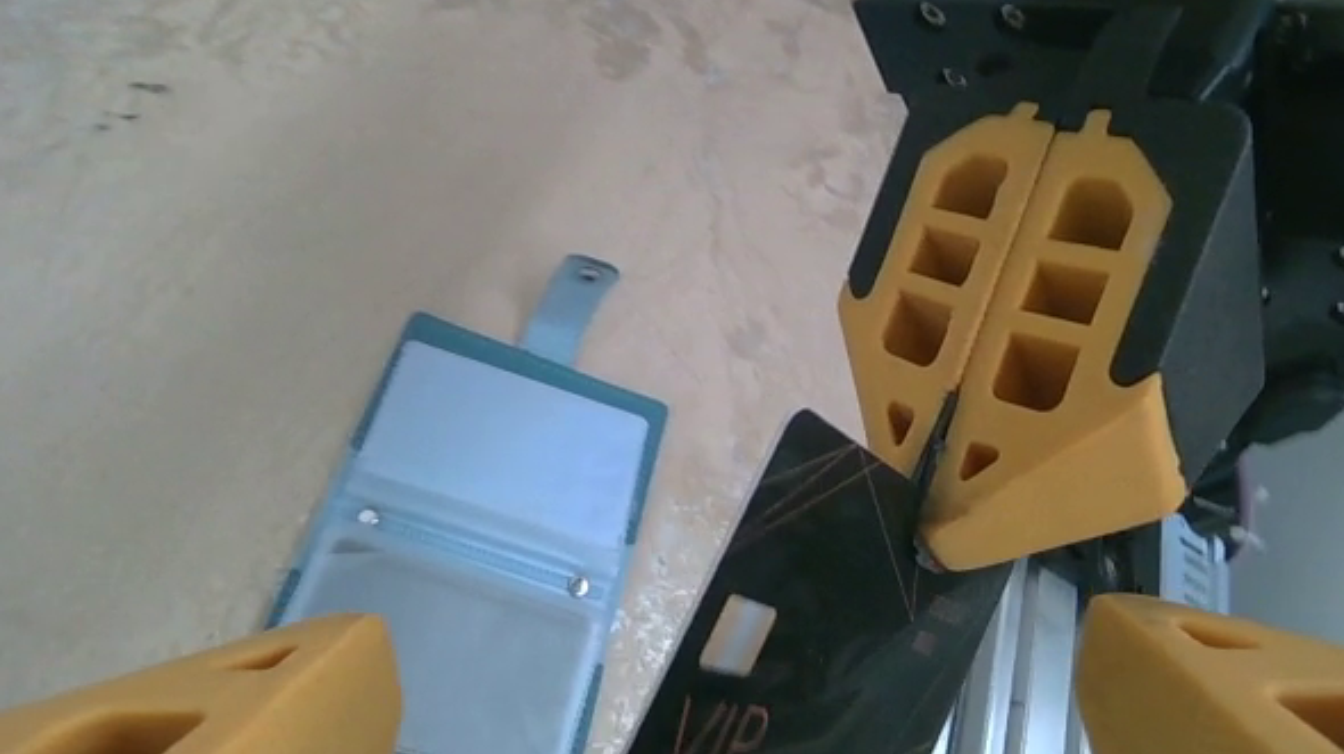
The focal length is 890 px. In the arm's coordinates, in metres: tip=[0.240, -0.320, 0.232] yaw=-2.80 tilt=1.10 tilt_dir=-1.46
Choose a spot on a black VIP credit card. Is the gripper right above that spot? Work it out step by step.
Black VIP credit card: at (798, 689)
Where the gripper would land: (704, 652)
Gap right in the picture ≈ 0.019 m
Gap up in the picture ≈ 0.000 m
Picture right, in the arm's axes = (cos(yaw), sin(yaw)) = (cos(-2.80), sin(-2.80)) = (-0.942, -0.335)
Picture up, in the arm's axes = (-sin(yaw), cos(yaw)) = (0.335, -0.942)
Move = gap right × picture right + gap up × picture up = 0.019 × (-0.942, -0.335) + 0.000 × (0.335, -0.942) = (-0.018, -0.006) m
Target = tip + move = (0.240, -0.320) + (-0.018, -0.006) = (0.222, -0.326) m
Length of the move = √((-0.018)² + (-0.006)²) = 0.019 m
Lined up (within 0.02 m)? 0.019 < 0.02, so yes
